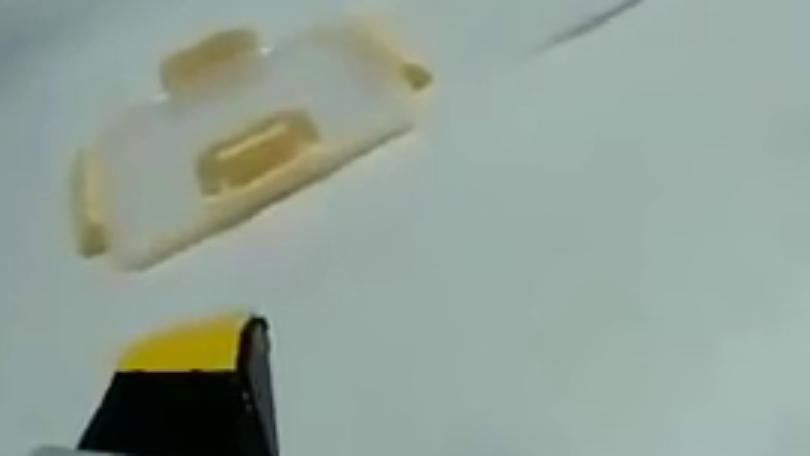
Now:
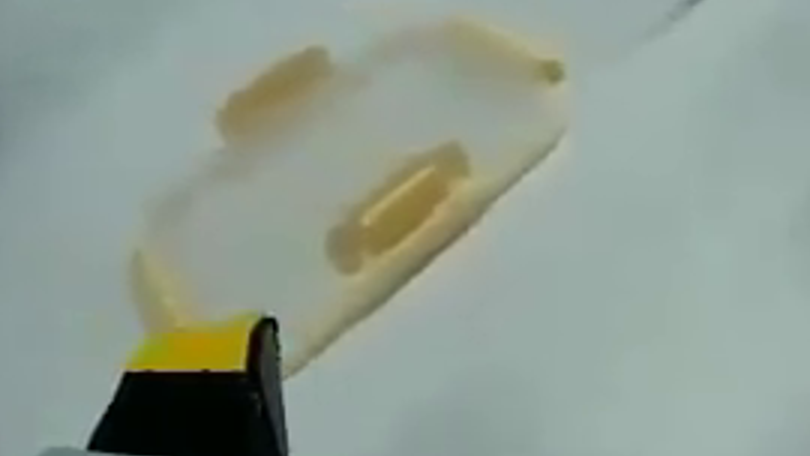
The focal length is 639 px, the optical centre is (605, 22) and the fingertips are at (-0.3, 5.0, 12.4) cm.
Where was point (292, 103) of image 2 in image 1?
[222, 67]
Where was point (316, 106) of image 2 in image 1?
[242, 74]
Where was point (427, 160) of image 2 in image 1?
[279, 121]
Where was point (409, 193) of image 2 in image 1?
[262, 144]
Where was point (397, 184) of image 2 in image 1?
[253, 134]
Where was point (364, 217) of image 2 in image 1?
[221, 153]
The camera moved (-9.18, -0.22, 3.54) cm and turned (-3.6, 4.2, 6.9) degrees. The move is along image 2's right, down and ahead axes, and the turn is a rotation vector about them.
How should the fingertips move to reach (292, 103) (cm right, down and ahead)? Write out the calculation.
Same point in image 1: (222, 67)
Lens distortion: too large to triangulate
Depth by eye ≈ 25.3 cm
Right of the camera ≈ -13.7 cm
Down from the camera ≈ 3.5 cm
From the fingertips = (right, down, depth) - fingertips = (-13.7, 3.5, 25.3) - (-0.3, 5.0, 12.4) = (-13.4, -1.5, 12.9) cm
If I closed now, would that point be between the fingertips? no
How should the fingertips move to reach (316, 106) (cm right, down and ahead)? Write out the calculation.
Same point in image 1: (242, 74)
Lens distortion: too large to triangulate
Depth by eye ≈ 26.6 cm
Right of the camera ≈ -13.1 cm
Down from the camera ≈ 3.8 cm
From the fingertips = (right, down, depth) - fingertips = (-13.1, 3.8, 26.6) - (-0.3, 5.0, 12.4) = (-12.8, -1.2, 14.2) cm
If I closed now, would that point be between the fingertips? no
